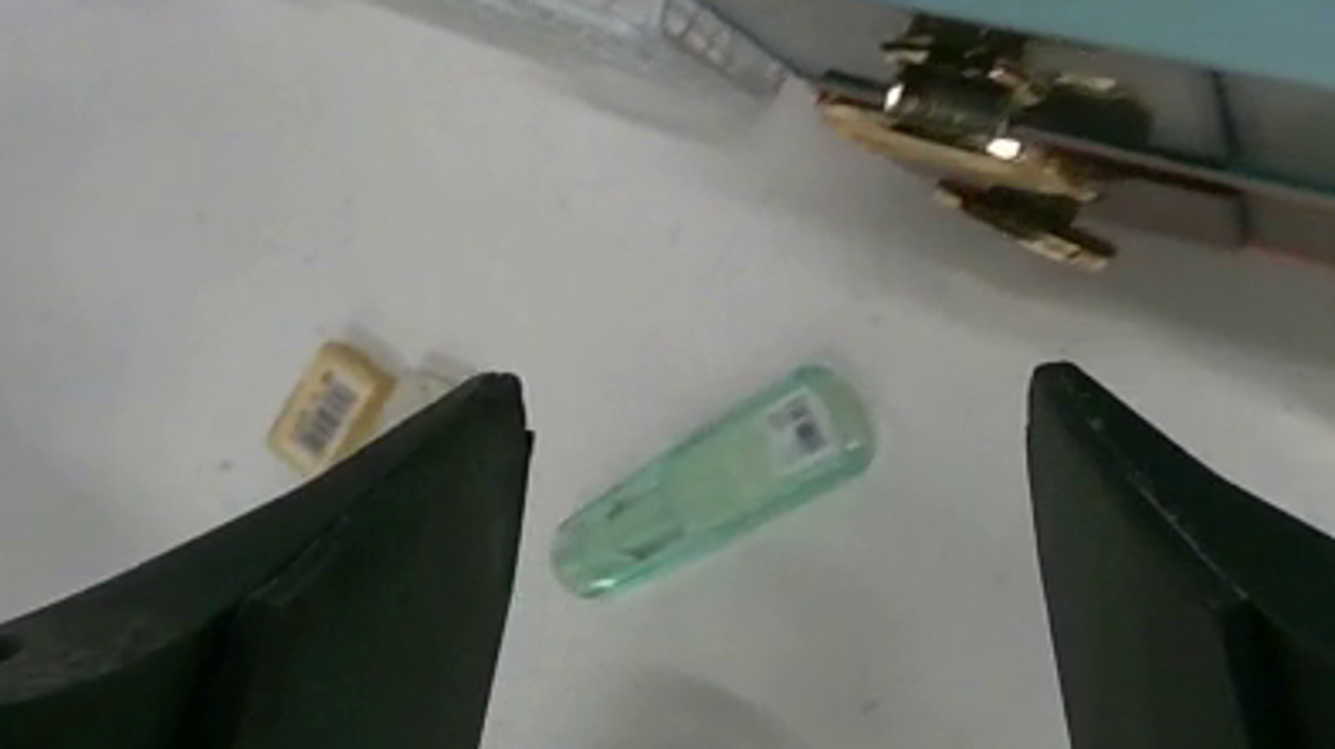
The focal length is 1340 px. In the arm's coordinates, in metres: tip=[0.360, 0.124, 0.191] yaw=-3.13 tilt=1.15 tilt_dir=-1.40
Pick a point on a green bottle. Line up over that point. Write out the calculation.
Green bottle: pixel (797, 435)
Going straight down, the gripper lands at: (1048, 480)
Offset right in the picture ≈ -0.055 m
Offset up in the picture ≈ 0.011 m
Picture right, in the arm's axes = (cos(yaw), sin(yaw)) = (cos(-3.13), sin(-3.13)) = (-1.000, -0.012)
Picture up, in the arm's axes = (-sin(yaw), cos(yaw)) = (0.012, -1.000)
Move = offset right * picture right + offset up * picture up = -0.055 * (-1.000, -0.012) + 0.011 * (0.012, -1.000) = (0.055, -0.010) m
Goal = tip + move = (0.360, 0.124) + (0.055, -0.010) = (0.415, 0.114) m
Distance to move = sqrt(0.055^2 + (-0.010)^2) = 0.056 m
Lined up already (within 0.02 m)? 0.056 >= 0.02, so no
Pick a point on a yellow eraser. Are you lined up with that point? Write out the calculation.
Yellow eraser: pixel (330, 415)
Going straight down, the gripper lands at: (1048, 480)
Offset right in the picture ≈ -0.186 m
Offset up in the picture ≈ 0.020 m
Picture right, in the arm's axes = (cos(yaw), sin(yaw)) = (cos(-3.13), sin(-3.13)) = (-1.000, -0.012)
Picture up, in the arm's axes = (-sin(yaw), cos(yaw)) = (0.012, -1.000)
Move = offset right * picture right + offset up * picture up = -0.186 * (-1.000, -0.012) + 0.020 * (0.012, -1.000) = (0.186, -0.018) m
Goal = tip + move = (0.360, 0.124) + (0.186, -0.018) = (0.546, 0.106) m
Distance to move = sqrt(0.186^2 + (-0.018)^2) = 0.187 m
Lined up (within 0.02 m)? 0.187 >= 0.02, so no
